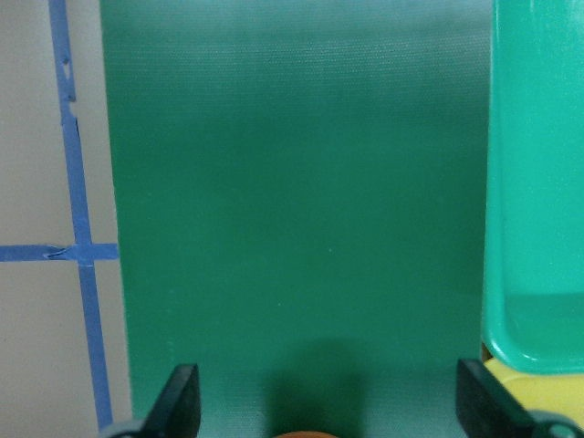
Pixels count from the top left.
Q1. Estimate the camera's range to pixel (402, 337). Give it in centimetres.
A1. Close to 17.3 cm.

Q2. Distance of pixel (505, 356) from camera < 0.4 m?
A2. yep

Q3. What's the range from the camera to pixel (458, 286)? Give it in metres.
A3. That's 0.169 m.

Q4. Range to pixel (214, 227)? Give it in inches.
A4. Roughly 6.8 in from the viewpoint.

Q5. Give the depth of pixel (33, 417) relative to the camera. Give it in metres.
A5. The camera is 0.270 m from pixel (33, 417).

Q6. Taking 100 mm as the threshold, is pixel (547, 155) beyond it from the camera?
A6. yep

